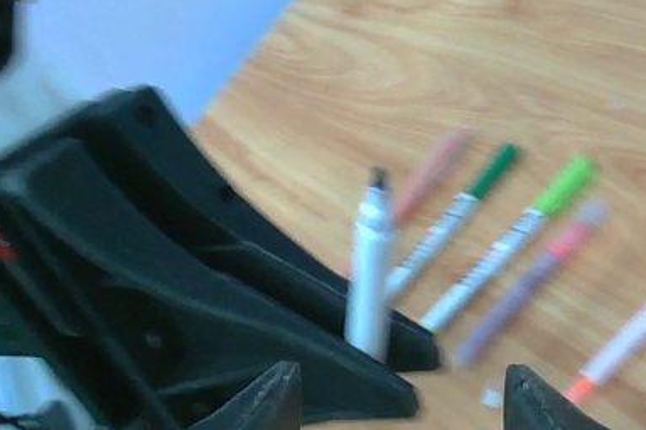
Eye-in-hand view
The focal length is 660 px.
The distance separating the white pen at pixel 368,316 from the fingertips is 3 cm.
